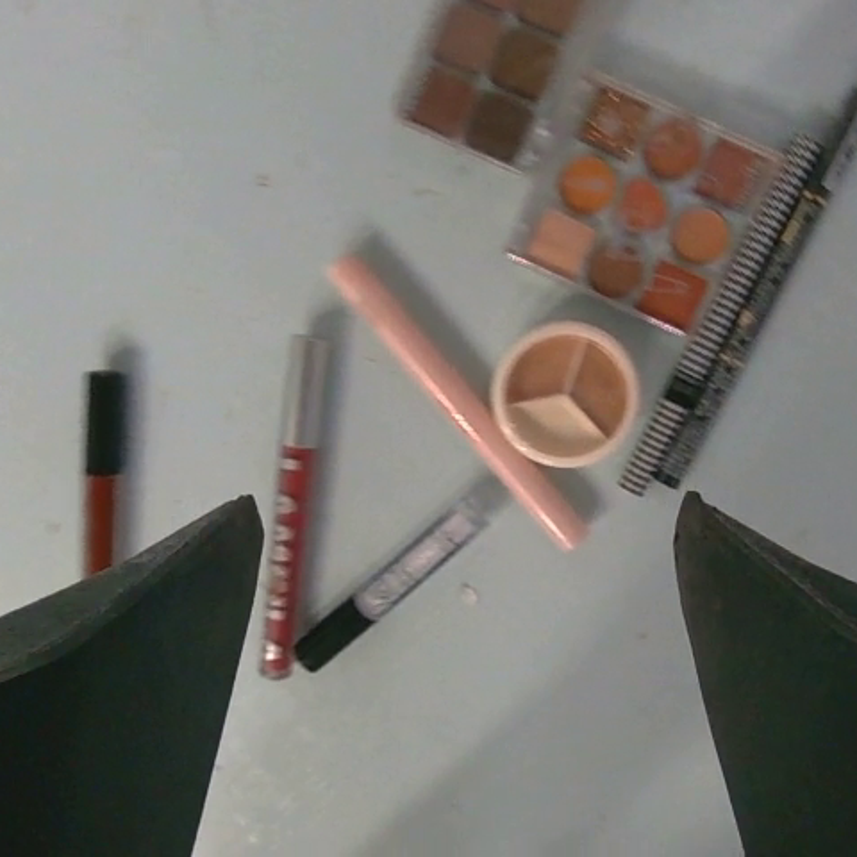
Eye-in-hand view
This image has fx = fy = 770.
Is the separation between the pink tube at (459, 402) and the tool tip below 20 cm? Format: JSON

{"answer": true}

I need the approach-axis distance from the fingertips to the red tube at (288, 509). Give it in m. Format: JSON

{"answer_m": 0.073}

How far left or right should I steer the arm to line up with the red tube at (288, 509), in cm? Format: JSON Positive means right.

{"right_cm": -6.5}

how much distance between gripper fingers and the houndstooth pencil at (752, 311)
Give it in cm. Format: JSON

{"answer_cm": 15.3}

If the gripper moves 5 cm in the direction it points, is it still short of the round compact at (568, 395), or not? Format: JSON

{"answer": true}

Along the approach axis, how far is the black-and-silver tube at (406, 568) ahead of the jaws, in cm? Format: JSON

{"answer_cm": 5.9}

